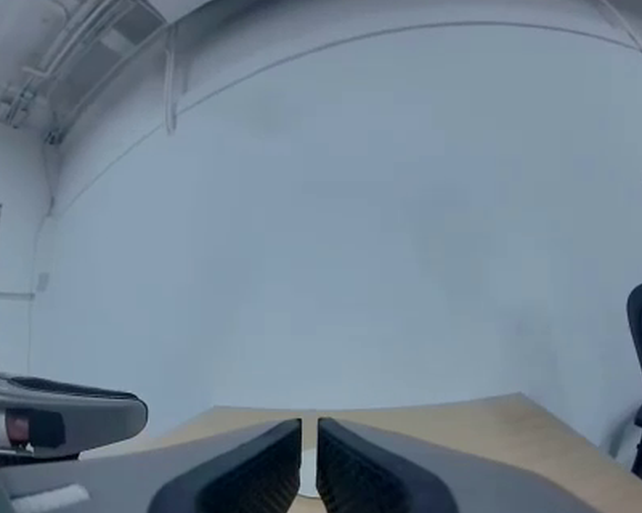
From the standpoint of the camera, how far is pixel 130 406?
0.445ft

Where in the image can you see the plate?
(307,478)

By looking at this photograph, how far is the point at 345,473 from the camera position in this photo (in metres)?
0.065

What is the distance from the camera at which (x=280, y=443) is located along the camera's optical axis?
0.242ft

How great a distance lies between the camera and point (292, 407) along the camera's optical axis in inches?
23.06

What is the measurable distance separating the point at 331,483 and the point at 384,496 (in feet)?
0.123

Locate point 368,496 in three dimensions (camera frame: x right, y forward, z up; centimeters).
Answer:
(1.6, 5.3, -7.4)

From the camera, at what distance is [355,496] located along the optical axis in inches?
2.28

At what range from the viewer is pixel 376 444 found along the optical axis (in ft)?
0.222

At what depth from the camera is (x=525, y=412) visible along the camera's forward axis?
1.288ft

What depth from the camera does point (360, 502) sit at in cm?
5.5

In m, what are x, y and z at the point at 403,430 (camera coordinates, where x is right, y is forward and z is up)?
(0.191, 0.438, -0.381)
